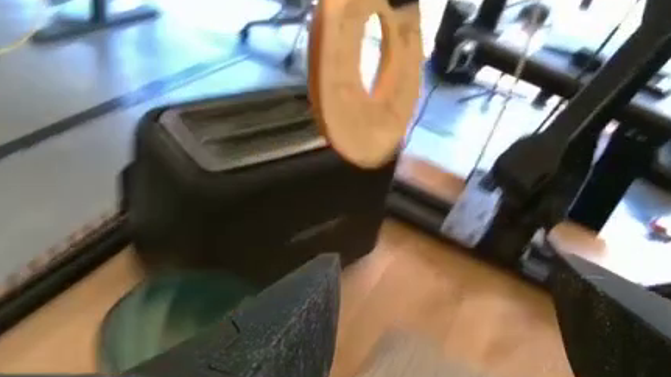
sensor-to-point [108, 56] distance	107.1 inches
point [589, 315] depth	3.3 inches
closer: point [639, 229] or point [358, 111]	point [358, 111]
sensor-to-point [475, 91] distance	127.1 inches
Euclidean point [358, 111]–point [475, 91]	124.3 inches
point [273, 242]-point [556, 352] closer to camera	point [273, 242]
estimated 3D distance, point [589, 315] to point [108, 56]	117.2 inches
